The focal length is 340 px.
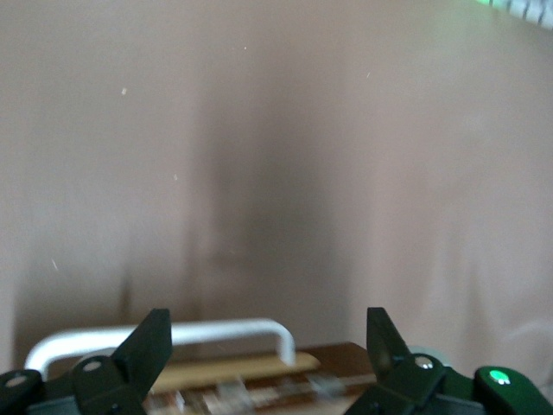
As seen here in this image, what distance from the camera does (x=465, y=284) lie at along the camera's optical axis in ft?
1.645

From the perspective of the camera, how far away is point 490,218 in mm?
523

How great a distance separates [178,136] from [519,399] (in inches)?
14.35

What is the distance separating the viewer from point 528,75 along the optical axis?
1.850 ft

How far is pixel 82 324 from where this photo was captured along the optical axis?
0.339 metres

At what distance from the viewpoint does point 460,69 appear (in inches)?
20.24

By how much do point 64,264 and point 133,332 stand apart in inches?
10.45

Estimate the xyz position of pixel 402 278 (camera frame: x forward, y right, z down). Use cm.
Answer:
(46.5, 17.1, 9.4)

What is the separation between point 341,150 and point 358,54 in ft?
0.452

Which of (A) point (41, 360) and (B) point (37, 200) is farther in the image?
(B) point (37, 200)

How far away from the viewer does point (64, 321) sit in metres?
0.334

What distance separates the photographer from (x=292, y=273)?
1.360 ft

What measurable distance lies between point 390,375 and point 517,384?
1.31 inches

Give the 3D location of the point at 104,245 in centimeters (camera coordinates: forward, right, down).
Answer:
(34.9, -18.2, 3.6)

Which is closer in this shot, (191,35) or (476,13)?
(191,35)

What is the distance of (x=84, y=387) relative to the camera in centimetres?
10.5

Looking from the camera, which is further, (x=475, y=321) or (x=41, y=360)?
(x=475, y=321)

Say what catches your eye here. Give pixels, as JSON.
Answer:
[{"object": "white handle bar", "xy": [195, 332]}]
